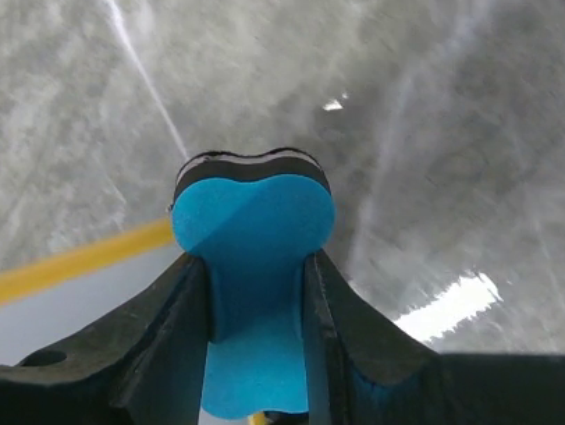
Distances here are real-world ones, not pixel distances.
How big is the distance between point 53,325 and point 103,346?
0.075 meters

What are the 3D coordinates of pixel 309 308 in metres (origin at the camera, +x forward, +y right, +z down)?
(0.115, 0.006, 0.020)

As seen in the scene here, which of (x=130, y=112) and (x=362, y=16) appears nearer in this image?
(x=362, y=16)

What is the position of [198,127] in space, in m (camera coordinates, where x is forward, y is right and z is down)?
(0.177, -0.027, -0.028)

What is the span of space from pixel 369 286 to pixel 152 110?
3.60 inches

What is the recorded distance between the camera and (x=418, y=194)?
0.163 meters

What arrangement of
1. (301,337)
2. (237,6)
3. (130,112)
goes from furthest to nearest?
(130,112) > (237,6) > (301,337)

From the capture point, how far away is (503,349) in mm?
170

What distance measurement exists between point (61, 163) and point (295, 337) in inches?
4.46

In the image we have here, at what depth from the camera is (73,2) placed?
0.579ft

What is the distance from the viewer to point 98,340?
85 mm

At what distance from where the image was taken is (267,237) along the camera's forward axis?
127mm

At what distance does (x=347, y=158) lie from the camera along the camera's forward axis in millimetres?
166

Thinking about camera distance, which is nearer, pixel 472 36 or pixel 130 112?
pixel 472 36

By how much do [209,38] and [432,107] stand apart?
0.231 ft

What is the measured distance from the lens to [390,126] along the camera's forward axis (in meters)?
0.159

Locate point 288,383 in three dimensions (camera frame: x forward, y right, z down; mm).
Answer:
(145, 2, 45)

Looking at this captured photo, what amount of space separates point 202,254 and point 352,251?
6.2cm

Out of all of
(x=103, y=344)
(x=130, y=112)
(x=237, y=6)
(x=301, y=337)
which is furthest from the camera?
(x=130, y=112)

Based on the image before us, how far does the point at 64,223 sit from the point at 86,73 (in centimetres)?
5.8

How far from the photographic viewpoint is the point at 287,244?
0.128m

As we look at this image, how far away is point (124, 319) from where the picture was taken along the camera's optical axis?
9.4 cm
